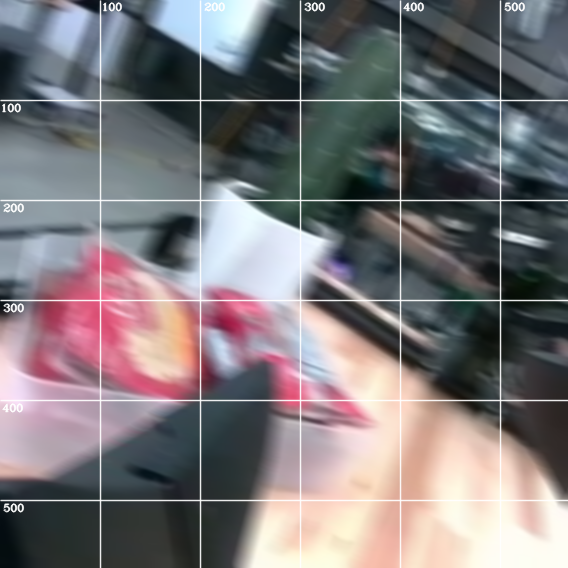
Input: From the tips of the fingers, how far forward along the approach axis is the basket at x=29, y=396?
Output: 12.9 cm
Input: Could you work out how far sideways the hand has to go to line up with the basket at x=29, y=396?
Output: 17.4 cm left
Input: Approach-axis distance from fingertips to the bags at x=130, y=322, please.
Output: 20.9 cm
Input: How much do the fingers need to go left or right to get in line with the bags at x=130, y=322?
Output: 15.3 cm left
